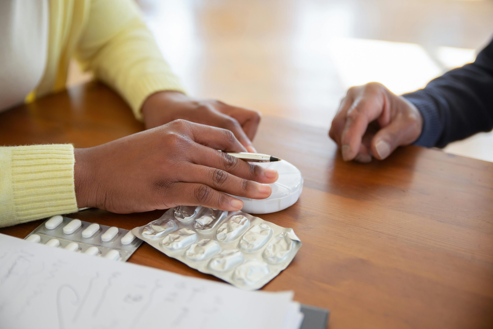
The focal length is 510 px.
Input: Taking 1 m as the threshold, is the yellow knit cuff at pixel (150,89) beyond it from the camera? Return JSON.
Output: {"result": false}
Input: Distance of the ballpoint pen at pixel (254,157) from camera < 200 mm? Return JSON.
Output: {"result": false}
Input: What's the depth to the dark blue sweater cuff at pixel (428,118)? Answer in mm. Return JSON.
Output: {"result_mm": 553}
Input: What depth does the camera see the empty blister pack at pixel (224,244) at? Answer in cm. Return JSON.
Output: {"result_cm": 36.9}
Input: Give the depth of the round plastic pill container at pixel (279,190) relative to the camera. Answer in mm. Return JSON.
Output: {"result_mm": 415}
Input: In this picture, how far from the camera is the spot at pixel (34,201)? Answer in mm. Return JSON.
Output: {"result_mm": 394}
